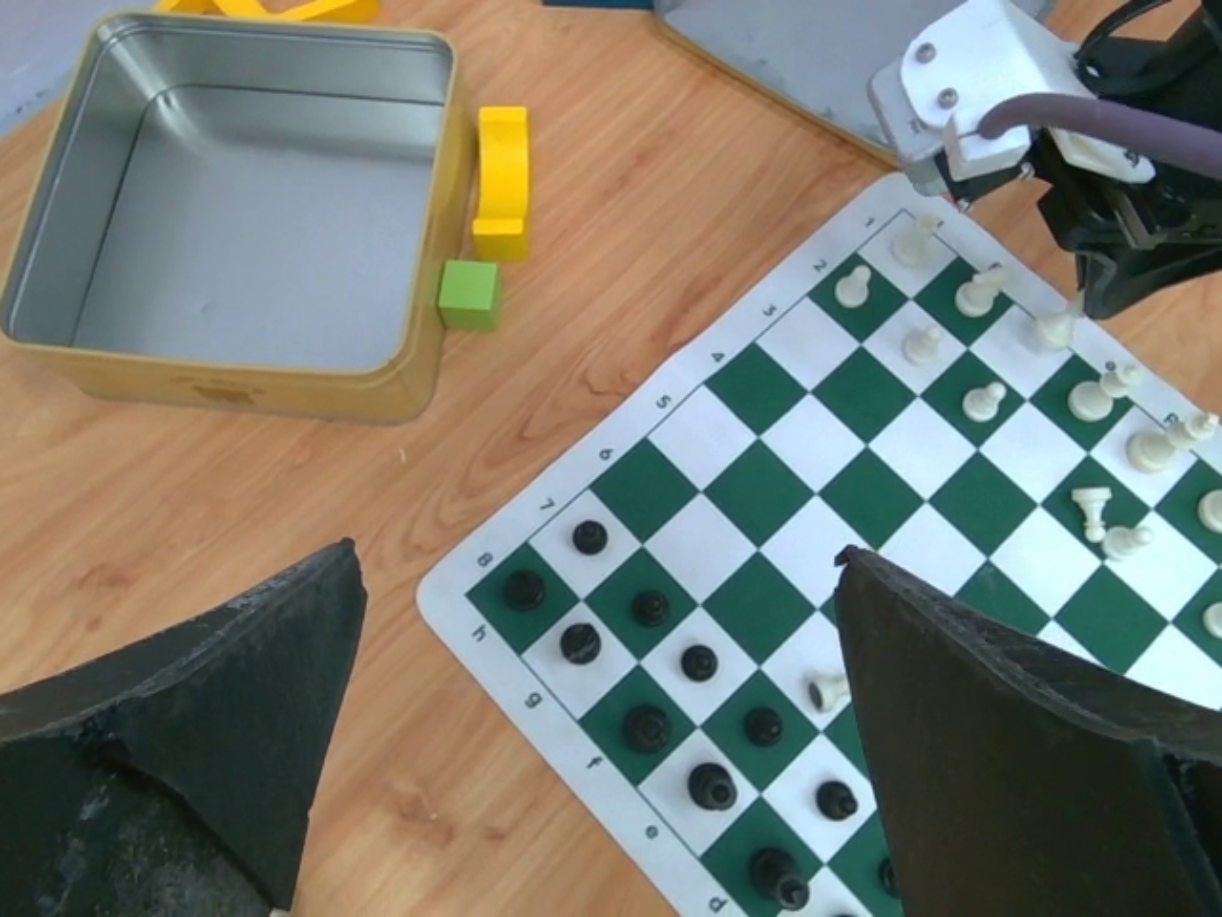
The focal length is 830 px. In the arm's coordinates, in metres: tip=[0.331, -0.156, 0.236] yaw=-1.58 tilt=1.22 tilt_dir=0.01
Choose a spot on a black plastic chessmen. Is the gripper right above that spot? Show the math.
Black plastic chessmen: at (713, 791)
Where the gripper would land: (626, 674)
Gap right in the picture: about 0.036 m
Gap up in the picture: about -0.048 m
Picture right, in the arm's axes = (cos(yaw), sin(yaw)) = (cos(-1.58), sin(-1.58)) = (-0.009, -1.000)
Picture up, in the arm's axes = (-sin(yaw), cos(yaw)) = (1.000, -0.009)
Move = gap right * picture right + gap up * picture up = 0.036 * (-0.009, -1.000) + (-0.048) * (1.000, -0.009) = (-0.048, -0.036) m
Goal = tip + move = (0.331, -0.156) + (-0.048, -0.036) = (0.283, -0.192) m
Distance to move = sqrt((-0.048)^2 + (-0.036)^2) = 0.060 m
Lined up (within 0.02 m)? 0.060 >= 0.02, so no
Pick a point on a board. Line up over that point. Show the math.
Board: at (791, 447)
Where the gripper would land: (626, 674)
Gap right in the picture: about 0.078 m
Gap up in the picture: about 0.104 m
Picture right, in the arm's axes = (cos(yaw), sin(yaw)) = (cos(-1.58), sin(-1.58)) = (-0.009, -1.000)
Picture up, in the arm's axes = (-sin(yaw), cos(yaw)) = (1.000, -0.009)
Move = gap right * picture right + gap up * picture up = 0.078 * (-0.009, -1.000) + 0.104 * (1.000, -0.009) = (0.103, -0.079) m
Goal = tip + move = (0.331, -0.156) + (0.103, -0.079) = (0.434, -0.235) m
Distance to move = sqrt(0.103^2 + (-0.079)^2) = 0.130 m
Lined up before the move (within 0.02 m)? 0.130 >= 0.02, so no
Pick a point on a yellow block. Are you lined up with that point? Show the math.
Yellow block: at (505, 123)
Where the gripper would land: (626, 674)
Gap right in the picture: about -0.059 m
Gap up in the picture: about 0.267 m
Picture right, in the arm's axes = (cos(yaw), sin(yaw)) = (cos(-1.58), sin(-1.58)) = (-0.009, -1.000)
Picture up, in the arm's axes = (-sin(yaw), cos(yaw)) = (1.000, -0.009)
Move = gap right * picture right + gap up * picture up = -0.059 * (-0.009, -1.000) + 0.267 * (1.000, -0.009) = (0.268, 0.057) m
Goal = tip + move = (0.331, -0.156) + (0.268, 0.057) = (0.599, -0.099) m
Distance to move = sqrt(0.268^2 + 0.057^2) = 0.274 m
Lined up (within 0.02 m)? 0.274 >= 0.02, so no
